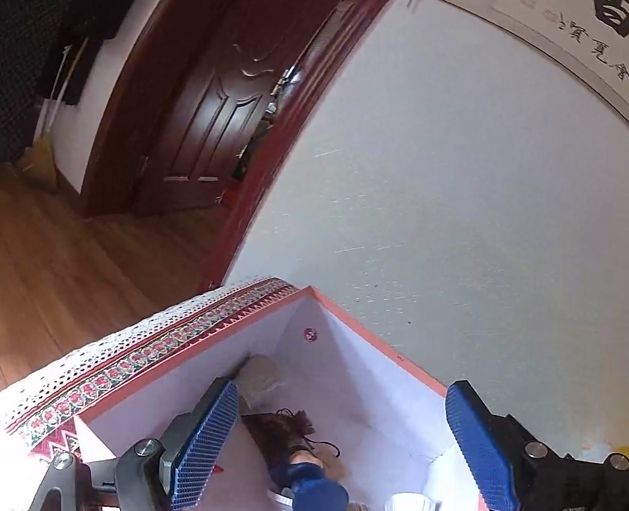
is the dark brown drawstring pouch at (x=281, y=427) closer than 40 centimetres to the camera

Yes.

The glossy blue figurine at (x=309, y=489) nearer to the lens than the dark red wooden door at (x=213, y=100)?

Yes.

How much more remote from the camera is point (x=409, y=270) than point (x=168, y=492)?

68.0 centimetres.

Guess how far point (x=435, y=399) is from the lens.

37.3 centimetres.

What is the direct line distance between point (x=168, y=492) and the glossy blue figurine at (x=309, y=489)?

20.9 centimetres.

Which one is more in the foreground, point (x=460, y=48) or point (x=118, y=401)?

Point (x=118, y=401).

Is point (x=160, y=191) more remote from the camera than point (x=280, y=197)?

Yes.

Kindly provide the distance between the dark red wooden door at (x=213, y=100) and point (x=435, y=399).

166.1 centimetres.

